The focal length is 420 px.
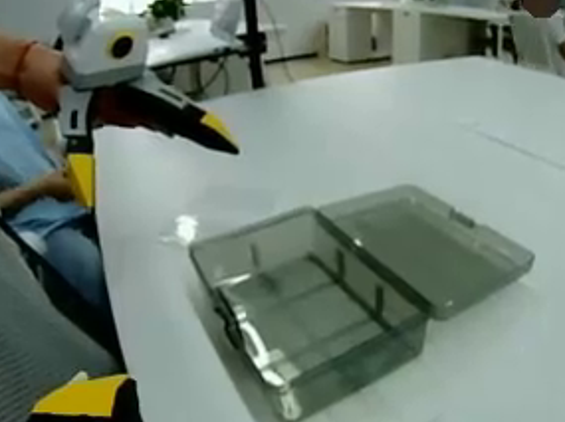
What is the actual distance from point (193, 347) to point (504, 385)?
222mm

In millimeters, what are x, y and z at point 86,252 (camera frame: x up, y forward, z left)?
(-99, 920, 471)

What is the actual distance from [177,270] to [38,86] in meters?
0.228

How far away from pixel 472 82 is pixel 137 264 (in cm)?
87.1

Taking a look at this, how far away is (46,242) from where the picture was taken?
2.865 feet

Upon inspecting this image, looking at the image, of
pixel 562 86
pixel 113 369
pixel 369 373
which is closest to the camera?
pixel 369 373

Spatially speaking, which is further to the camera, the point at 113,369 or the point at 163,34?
the point at 163,34

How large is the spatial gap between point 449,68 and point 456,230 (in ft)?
2.870

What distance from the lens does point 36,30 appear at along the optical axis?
13.202 feet

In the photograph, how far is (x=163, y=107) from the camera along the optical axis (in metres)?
0.380

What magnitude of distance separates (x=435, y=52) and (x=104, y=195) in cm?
403.4

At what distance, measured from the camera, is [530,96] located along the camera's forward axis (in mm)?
797

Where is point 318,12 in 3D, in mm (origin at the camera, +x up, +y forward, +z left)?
(2621, 5108, -396)

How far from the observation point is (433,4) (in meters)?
3.853

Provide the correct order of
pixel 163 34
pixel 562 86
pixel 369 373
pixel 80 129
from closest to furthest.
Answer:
pixel 369 373 → pixel 80 129 → pixel 562 86 → pixel 163 34

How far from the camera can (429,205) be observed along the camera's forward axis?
15.13 inches

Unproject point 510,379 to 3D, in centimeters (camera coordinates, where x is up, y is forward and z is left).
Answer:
(-11.5, 23.2, -14.6)

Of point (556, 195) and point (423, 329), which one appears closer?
point (423, 329)

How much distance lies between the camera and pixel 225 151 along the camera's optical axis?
392 millimetres

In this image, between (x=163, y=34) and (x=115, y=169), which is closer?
(x=115, y=169)

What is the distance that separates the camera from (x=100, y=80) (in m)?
0.338

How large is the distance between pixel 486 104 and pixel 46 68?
760mm

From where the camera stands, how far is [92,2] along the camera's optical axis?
314mm
